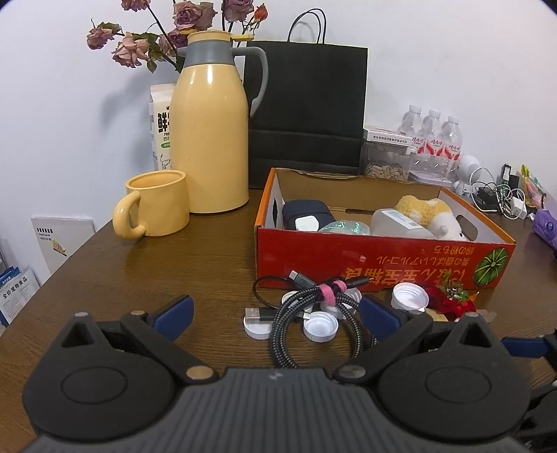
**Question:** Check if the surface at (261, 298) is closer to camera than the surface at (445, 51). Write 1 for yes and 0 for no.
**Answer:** 1

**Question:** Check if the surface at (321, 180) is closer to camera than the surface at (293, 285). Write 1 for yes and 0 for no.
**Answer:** 0

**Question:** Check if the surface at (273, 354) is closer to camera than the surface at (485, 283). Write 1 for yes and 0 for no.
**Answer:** 1

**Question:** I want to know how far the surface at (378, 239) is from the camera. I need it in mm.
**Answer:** ~226 mm.

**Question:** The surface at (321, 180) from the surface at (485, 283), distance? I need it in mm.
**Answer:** ~308 mm.

